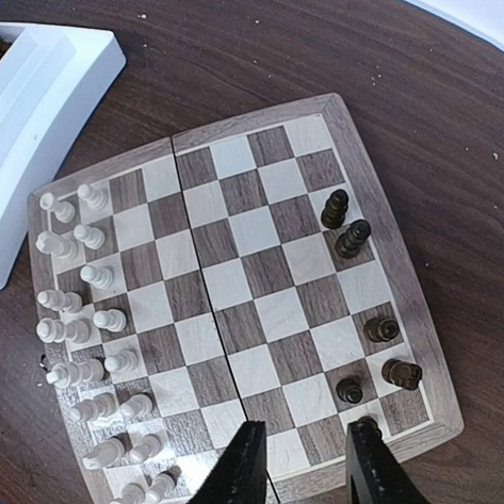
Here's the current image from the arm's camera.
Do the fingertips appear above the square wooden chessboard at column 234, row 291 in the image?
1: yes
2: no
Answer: 2: no
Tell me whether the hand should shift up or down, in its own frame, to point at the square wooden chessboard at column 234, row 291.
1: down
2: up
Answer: 1: down
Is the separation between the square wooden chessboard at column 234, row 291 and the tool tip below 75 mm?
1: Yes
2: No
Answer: 2: No
